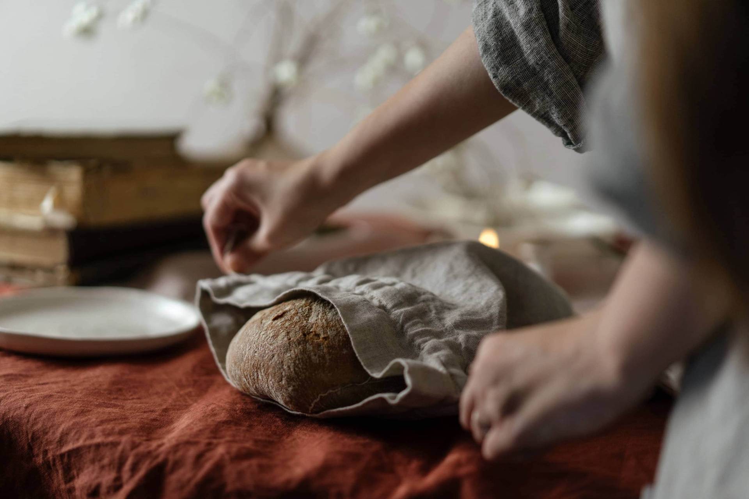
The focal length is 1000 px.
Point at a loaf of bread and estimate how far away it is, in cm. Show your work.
Pixel: (301, 358)
Opposite edges: (234, 339), (403, 388)
Apparent size = √((403 - 234)² + (388 - 339)²) = 176 px
Real size ≈ 12.0 cm
Distance from the camera = focal length · real size / apparent size = 1000 · 12.0 / 176 = 68.2 cm
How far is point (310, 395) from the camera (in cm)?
67.1
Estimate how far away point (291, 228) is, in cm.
89.2
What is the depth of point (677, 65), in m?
0.513
